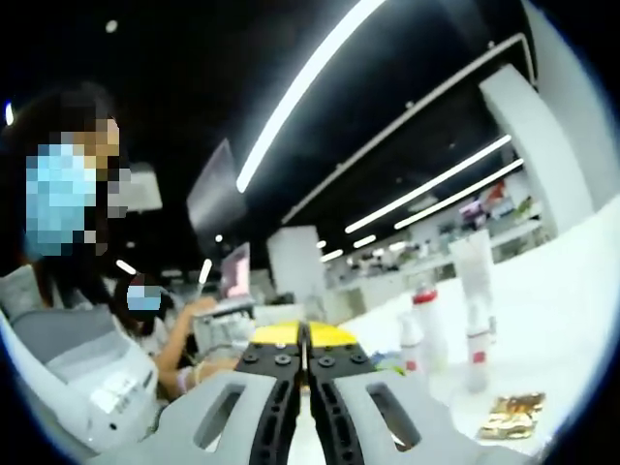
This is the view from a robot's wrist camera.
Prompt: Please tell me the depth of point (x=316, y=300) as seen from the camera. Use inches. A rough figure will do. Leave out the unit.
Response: 163

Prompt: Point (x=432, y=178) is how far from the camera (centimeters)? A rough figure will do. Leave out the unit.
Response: 419

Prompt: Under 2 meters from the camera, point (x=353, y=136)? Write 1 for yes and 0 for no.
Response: 0

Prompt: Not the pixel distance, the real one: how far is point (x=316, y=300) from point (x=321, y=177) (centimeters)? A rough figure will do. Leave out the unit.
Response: 250

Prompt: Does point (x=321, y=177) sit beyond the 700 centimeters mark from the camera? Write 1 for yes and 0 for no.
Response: 0

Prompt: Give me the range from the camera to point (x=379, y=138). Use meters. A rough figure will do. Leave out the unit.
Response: 2.64

